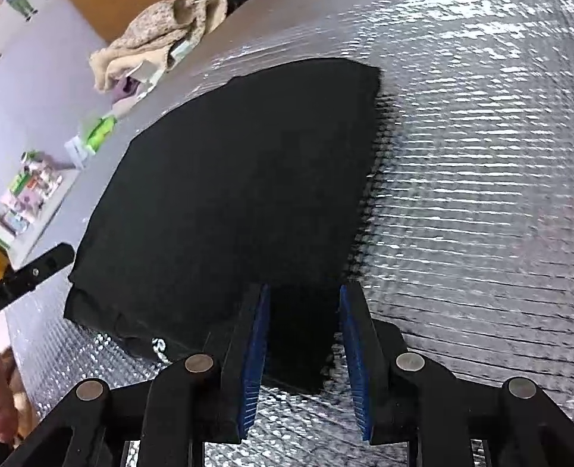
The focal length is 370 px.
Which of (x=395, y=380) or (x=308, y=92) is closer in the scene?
(x=395, y=380)

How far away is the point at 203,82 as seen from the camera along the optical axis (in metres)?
0.420

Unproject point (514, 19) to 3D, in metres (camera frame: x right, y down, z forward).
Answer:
(0.148, -0.136, 0.176)

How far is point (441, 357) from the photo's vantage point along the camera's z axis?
11.0 cm

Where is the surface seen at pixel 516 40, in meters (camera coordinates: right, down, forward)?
(0.136, -0.112, 0.165)

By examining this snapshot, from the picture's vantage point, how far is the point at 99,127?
104.1 centimetres

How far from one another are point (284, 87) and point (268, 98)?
1.2 centimetres

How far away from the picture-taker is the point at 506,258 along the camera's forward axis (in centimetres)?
11.5

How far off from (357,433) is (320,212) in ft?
0.300

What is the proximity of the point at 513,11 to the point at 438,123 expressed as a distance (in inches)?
4.88

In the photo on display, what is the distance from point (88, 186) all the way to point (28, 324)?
0.683ft

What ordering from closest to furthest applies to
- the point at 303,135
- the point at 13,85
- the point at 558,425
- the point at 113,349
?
the point at 558,425, the point at 303,135, the point at 113,349, the point at 13,85

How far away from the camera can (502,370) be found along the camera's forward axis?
0.095 m

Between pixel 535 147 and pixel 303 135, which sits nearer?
pixel 535 147

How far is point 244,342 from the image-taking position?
9.4 centimetres

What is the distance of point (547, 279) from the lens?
0.330 feet

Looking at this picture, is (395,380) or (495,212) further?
(495,212)

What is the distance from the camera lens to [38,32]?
1209mm

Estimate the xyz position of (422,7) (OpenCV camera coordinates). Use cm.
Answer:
(11.0, -18.3, 24.4)

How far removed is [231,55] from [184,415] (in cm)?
44.0

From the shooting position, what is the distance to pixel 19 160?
49.89 inches

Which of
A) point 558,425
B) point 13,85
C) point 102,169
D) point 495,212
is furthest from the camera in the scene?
point 13,85

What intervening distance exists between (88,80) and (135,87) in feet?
2.423
